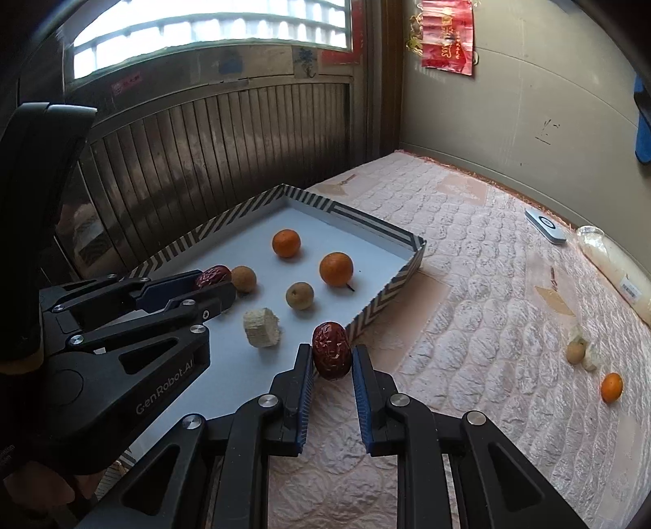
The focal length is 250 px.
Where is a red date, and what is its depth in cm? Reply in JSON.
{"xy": [332, 350], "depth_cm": 11.6}
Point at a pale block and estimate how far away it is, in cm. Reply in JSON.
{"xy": [261, 327], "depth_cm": 18.2}
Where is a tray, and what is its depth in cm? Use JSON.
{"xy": [390, 285], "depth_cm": 20.1}
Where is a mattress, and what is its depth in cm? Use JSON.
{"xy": [467, 309], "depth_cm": 22.4}
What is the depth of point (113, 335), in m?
0.068
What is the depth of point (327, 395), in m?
0.173
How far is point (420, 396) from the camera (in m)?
0.167
